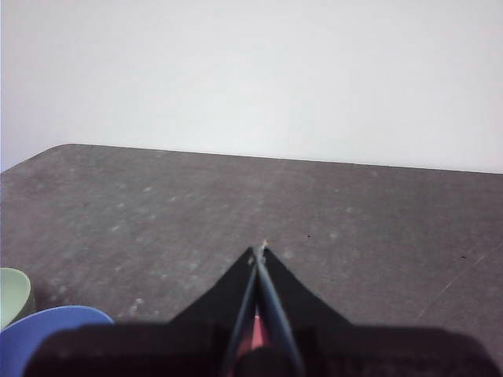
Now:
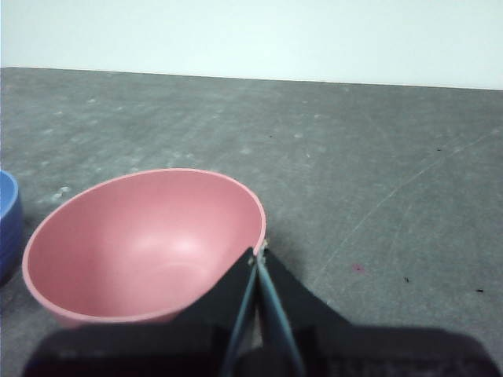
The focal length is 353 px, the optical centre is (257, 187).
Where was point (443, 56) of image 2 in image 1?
[466, 144]
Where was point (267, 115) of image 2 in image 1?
[304, 207]
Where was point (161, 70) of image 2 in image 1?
[204, 149]
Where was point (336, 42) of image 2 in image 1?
[364, 130]
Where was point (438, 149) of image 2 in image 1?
[463, 256]
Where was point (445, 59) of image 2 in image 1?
[468, 146]
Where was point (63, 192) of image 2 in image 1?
[138, 305]
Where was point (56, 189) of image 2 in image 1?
[131, 301]
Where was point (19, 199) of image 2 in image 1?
hidden
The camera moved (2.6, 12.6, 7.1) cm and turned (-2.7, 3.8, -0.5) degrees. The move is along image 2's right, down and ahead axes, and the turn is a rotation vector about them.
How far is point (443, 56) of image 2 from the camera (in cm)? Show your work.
Same point in image 1: (466, 144)
Lens distortion: small
With the camera's turn undone = (466, 144) rotated by (2.7, -3.8, 0.5) degrees = (437, 131)
Disparity in y = 131 - 56 = 75 px
Pixels from centre = 131 - 187 = -56 px
Depth = (focal length * move down - pixels from centre * move ahead) / disparity = (353 * 12.6 - (-56) * 7.1) / 75 = (4447.8 - (-397.6)) / 75 = 4845.4 / 75 = 64.6 cm
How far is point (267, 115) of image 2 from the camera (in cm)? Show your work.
Same point in image 1: (304, 207)
Lens distortion: small
With the camera's turn undone = (304, 207) rotated by (2.7, -3.8, 0.5) degrees = (280, 191)
Disparity in y = 191 - 115 = 76 px
Pixels from centre = 191 - 187 = 4 px
Depth = (focal length * move down - pixels from centre * move ahead) / disparity = (353 * 12.6 - 4 * 7.1) / 76 = (4447.8 - 28.4) / 76 = 4419.4 / 76 = 58.1 cm
